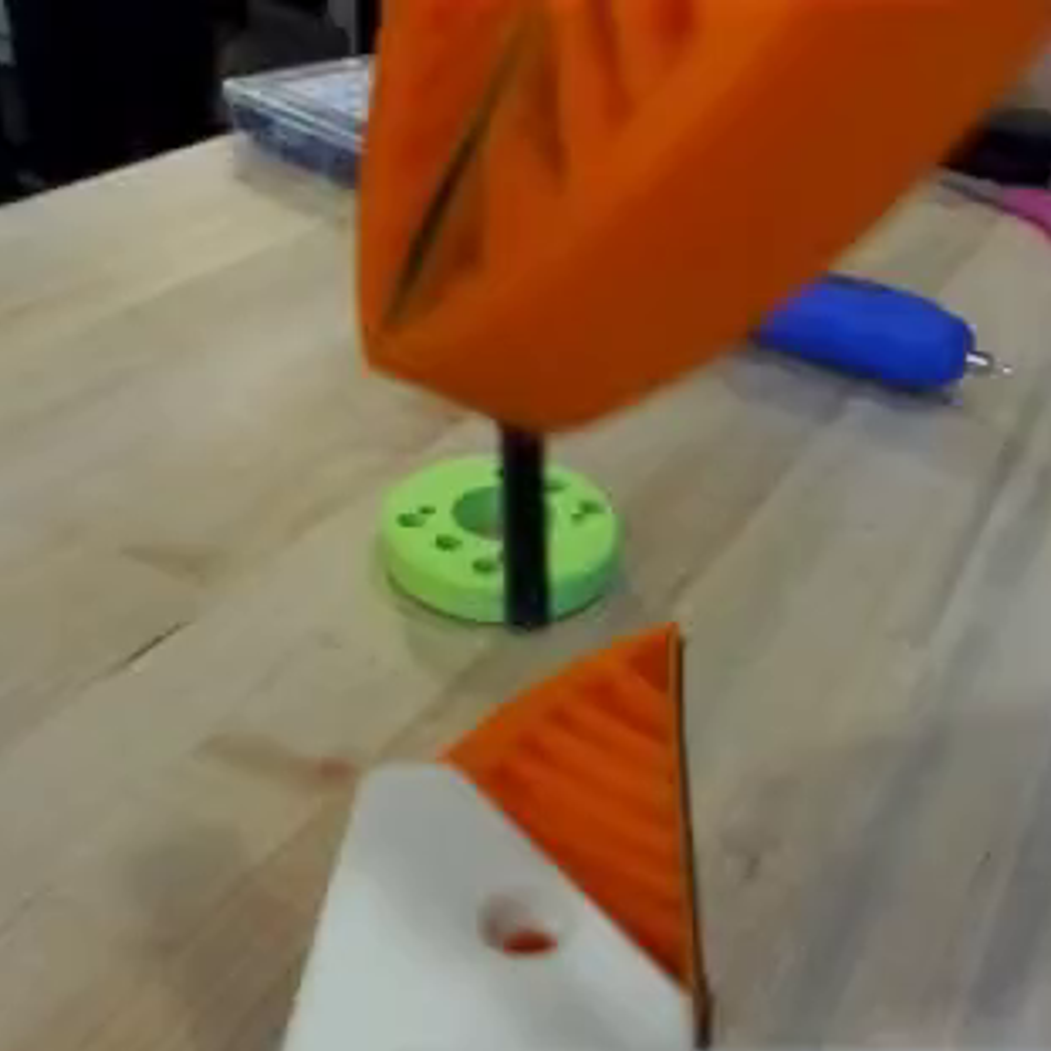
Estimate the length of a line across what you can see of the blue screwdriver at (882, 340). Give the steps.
Physical span ≈ 4.6 cm
Endpoints: (872, 378), (898, 287)
Apparent span = √((898 - 872)² + (378 - 287)²) = 95 px
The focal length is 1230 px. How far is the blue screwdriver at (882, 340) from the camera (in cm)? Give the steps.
Depth = focal length · physical span / apparent span = 1230 · 4.6 / 95 = 59.6 cm
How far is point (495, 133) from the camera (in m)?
0.100
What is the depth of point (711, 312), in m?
0.097
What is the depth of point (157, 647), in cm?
41.0
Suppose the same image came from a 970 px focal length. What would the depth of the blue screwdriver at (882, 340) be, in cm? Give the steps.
Depth = focal length · physical span / apparent span = 970 · 4.6 / 95 = 47.0 cm
